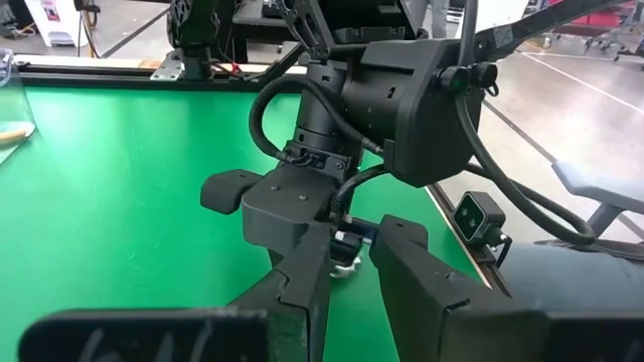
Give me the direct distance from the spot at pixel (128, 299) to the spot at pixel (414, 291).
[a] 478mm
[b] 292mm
[b] 292mm
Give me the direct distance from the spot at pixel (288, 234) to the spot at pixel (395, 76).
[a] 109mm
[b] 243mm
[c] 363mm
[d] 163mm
[a] 109mm
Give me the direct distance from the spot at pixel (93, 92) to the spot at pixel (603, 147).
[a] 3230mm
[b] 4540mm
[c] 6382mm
[a] 3230mm
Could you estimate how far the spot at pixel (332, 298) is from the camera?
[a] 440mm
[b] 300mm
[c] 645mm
[b] 300mm
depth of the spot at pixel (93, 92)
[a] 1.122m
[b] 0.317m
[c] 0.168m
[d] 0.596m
[d] 0.596m
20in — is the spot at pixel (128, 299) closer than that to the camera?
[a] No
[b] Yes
[b] Yes
